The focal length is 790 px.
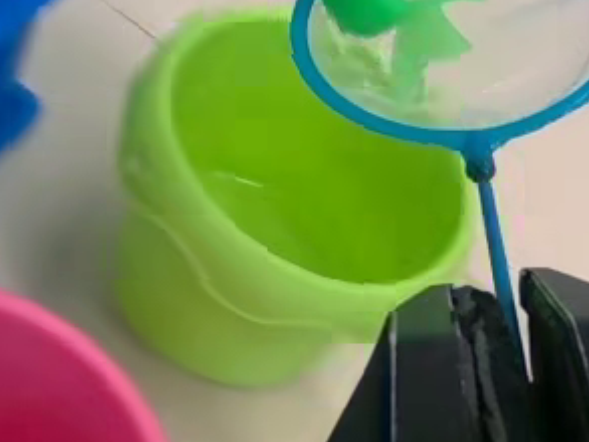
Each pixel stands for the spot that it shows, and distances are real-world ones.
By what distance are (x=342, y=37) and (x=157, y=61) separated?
2.68 inches

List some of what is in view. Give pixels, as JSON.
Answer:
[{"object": "lime green plastic bucket", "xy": [278, 211]}]

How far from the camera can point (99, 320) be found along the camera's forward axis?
0.914 ft

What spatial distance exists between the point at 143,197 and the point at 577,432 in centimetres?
17.6

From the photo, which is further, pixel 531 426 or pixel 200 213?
pixel 200 213

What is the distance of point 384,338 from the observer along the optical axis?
0.075 m

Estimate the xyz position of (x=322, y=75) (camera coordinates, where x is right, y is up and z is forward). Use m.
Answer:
(0.007, 0.031, 0.175)

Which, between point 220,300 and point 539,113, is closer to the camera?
point 539,113

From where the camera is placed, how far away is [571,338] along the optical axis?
0.067 metres

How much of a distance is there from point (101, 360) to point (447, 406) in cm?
13.3

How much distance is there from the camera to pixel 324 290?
0.207 m

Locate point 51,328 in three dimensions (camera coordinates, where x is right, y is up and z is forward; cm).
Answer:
(-5.2, -2.4, 17.9)

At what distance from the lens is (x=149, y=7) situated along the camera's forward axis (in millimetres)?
378

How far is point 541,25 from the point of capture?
17.0cm

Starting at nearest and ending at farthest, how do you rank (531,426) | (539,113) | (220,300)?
(531,426) < (539,113) < (220,300)

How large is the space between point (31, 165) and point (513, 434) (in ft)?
0.868

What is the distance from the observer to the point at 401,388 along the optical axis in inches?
2.62

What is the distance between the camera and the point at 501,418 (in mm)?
67
